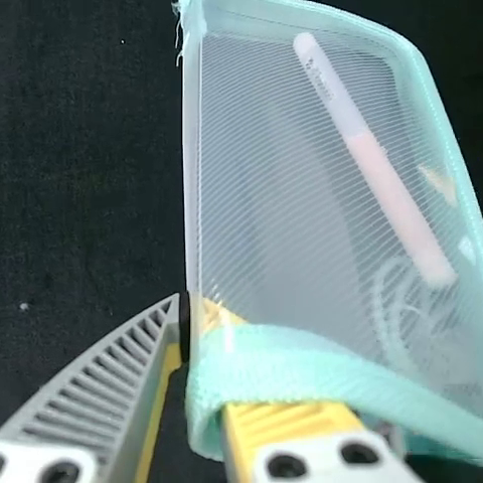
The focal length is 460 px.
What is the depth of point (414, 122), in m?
0.200
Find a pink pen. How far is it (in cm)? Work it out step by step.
Location: (380, 182)
Edges: (296, 36), (446, 286)
Apparent size = √((446 − 296)² + (286 − 36)²) = 292 px
True size ≈ 12.2 cm
Distance = focal length × true size ÷ apparent size = 460 × 12.2 ÷ 292 = 19.2 cm
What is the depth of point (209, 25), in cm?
20.2
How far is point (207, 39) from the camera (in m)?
0.200
